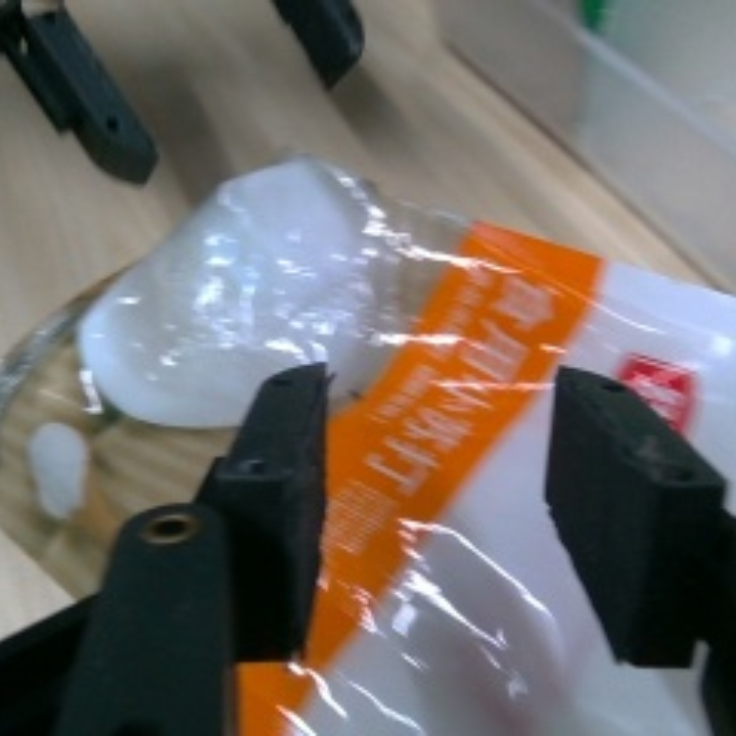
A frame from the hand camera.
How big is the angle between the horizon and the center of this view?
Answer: About 58°
